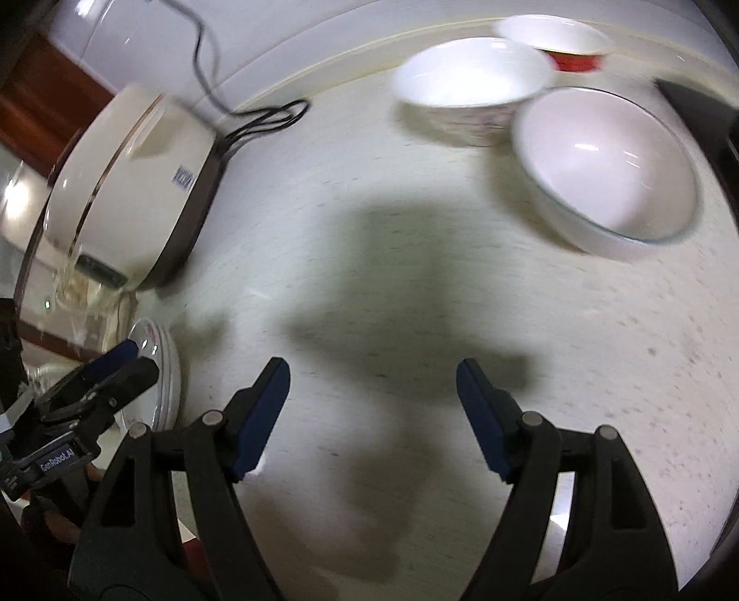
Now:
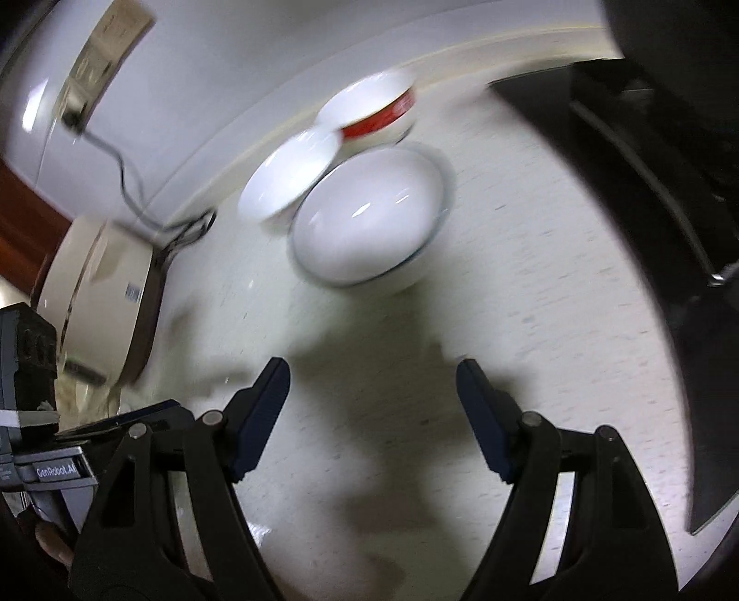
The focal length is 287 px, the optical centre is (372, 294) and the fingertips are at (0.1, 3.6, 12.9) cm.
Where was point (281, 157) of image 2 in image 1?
[462, 48]
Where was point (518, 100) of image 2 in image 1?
[684, 108]
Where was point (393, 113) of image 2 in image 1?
[591, 63]
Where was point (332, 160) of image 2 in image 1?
[554, 78]
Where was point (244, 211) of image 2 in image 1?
[402, 87]
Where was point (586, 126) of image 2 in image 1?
out of view
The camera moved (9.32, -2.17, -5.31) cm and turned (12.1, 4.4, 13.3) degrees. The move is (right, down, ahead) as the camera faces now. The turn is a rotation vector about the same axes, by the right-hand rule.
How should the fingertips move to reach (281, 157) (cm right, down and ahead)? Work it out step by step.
Same point in image 1: (462, 48)
Lens distortion: too large to triangulate
Estimated depth ≈ 23.4 cm
Right of the camera ≈ -8.4 cm
Down from the camera ≈ -12.6 cm
From the fingertips = (right, down, depth) - fingertips = (-8.4, -12.6, 23.4) - (0.1, 3.6, 12.9) = (-8.5, -16.2, 10.5) cm
Between the fingers? no
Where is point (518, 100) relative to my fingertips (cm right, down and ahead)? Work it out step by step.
Same point in image 1: (684, 108)
Lens distortion: too large to triangulate
Estimated depth ≈ 19.2 cm
Right of the camera ≈ 13.5 cm
Down from the camera ≈ -17.8 cm
From the fingertips = (right, down, depth) - fingertips = (13.5, -17.8, 19.2) - (0.1, 3.6, 12.9) = (13.4, -21.4, 6.3) cm
Between the fingers? no
